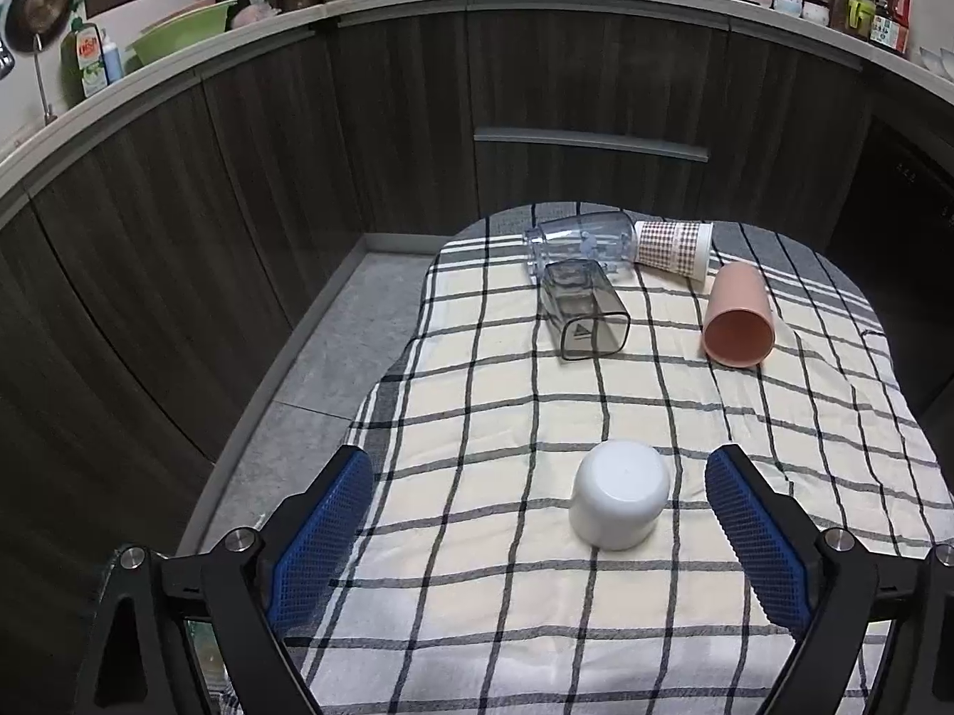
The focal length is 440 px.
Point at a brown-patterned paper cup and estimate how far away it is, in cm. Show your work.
Location: (668, 245)
Opposite edges: (669, 271), (674, 222)
Size in pixels = sqrt((674 - 669)**2 + (271 - 222)**2) = 49 px
Actual size ~ 5.8 cm
Distance from the camera = focal length * actual size / size in pixels = 440 * 5.8 / 49 = 52.1 cm
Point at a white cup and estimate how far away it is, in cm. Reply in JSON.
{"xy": [621, 490], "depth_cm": 25.8}
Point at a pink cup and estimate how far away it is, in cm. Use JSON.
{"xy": [740, 336], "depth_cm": 41.7}
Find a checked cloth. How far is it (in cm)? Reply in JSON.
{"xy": [470, 628], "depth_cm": 24.2}
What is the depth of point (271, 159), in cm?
79.2
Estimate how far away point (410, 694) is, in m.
0.197
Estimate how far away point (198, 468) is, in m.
0.653
